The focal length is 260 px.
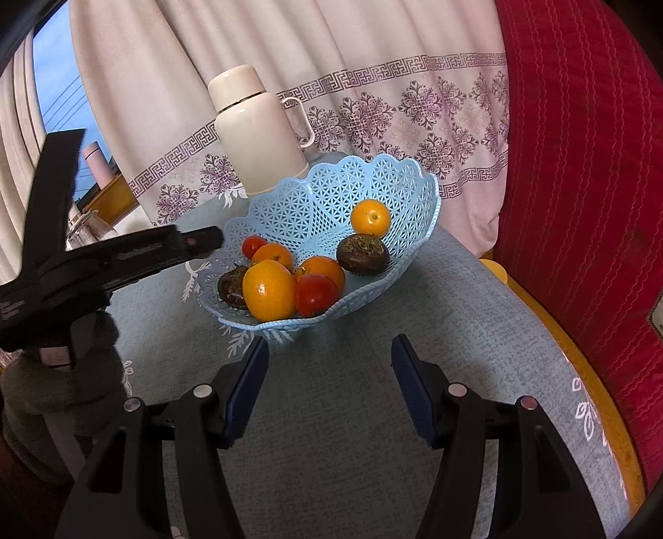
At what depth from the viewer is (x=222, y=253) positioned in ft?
0.800

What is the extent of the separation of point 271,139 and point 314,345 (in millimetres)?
327

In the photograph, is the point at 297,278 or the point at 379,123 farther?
the point at 379,123

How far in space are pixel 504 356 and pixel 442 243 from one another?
11.7 centimetres

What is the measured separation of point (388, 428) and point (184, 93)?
728 mm

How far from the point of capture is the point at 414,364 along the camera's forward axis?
0.089 metres

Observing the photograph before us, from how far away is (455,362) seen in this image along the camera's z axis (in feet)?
0.413

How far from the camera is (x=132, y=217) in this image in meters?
0.616

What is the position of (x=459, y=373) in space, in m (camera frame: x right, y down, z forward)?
(0.070, 0.057, 0.120)

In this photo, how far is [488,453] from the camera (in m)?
0.081

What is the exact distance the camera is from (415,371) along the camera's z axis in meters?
0.085

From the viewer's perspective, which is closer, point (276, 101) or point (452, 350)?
point (452, 350)

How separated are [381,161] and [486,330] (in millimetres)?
190

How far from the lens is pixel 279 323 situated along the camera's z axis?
0.131 metres

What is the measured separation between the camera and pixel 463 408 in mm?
62

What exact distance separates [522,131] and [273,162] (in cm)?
87.5

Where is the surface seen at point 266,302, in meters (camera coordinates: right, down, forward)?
(-0.041, 0.021, 0.160)

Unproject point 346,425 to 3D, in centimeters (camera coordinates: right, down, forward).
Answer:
(0.8, 8.3, 12.0)

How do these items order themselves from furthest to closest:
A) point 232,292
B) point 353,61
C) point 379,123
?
1. point 379,123
2. point 353,61
3. point 232,292

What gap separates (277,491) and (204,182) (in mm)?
694

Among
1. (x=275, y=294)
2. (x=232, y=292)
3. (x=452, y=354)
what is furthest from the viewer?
(x=232, y=292)

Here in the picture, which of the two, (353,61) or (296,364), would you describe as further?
(353,61)

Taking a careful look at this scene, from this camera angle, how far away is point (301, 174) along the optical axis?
0.407 metres
